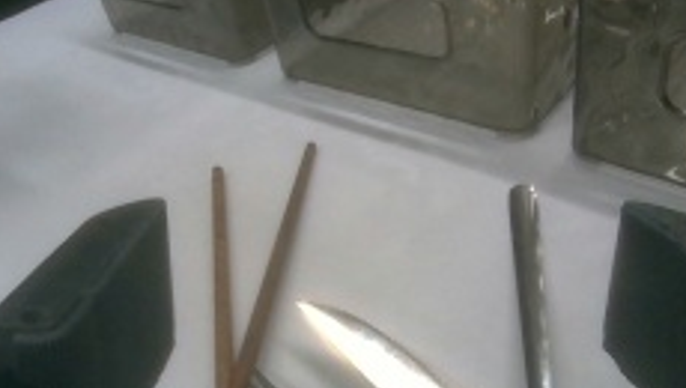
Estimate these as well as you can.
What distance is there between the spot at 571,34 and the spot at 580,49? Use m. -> Best guess: 0.047 metres.
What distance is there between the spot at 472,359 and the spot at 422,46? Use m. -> Best guess: 0.142 metres.
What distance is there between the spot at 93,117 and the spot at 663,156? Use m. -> Best guess: 0.291 metres.
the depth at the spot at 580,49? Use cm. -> I'd say 23.6 centimetres.
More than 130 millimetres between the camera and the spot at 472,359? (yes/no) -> Yes.
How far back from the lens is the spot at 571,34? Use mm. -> 278 millimetres or so.
